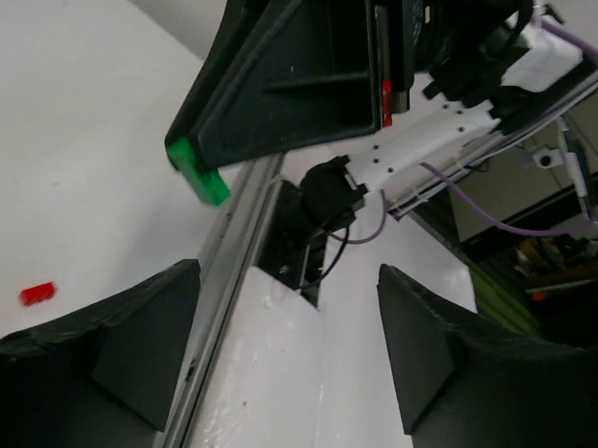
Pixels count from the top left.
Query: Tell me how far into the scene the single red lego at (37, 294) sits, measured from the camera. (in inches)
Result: It's 12.8in away.
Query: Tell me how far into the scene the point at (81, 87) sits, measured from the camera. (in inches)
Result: It's 19.1in away.
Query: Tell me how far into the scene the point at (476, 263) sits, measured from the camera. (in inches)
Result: It's 149.4in away.
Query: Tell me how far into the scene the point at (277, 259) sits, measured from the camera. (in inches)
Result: It's 21.3in away.
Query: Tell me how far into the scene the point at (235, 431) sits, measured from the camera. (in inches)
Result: It's 14.9in away.
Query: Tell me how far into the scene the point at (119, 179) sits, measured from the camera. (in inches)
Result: It's 17.7in away.
